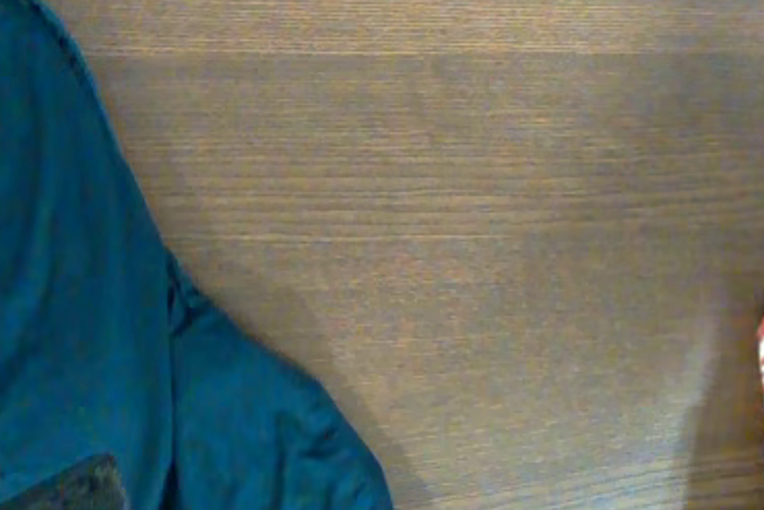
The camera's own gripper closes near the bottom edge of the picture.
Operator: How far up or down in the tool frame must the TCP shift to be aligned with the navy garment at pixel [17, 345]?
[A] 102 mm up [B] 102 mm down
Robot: [B] 102 mm down
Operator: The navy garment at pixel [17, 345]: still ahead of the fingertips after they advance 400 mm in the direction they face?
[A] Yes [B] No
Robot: [B] No
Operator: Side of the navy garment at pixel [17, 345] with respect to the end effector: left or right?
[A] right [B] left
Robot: [B] left
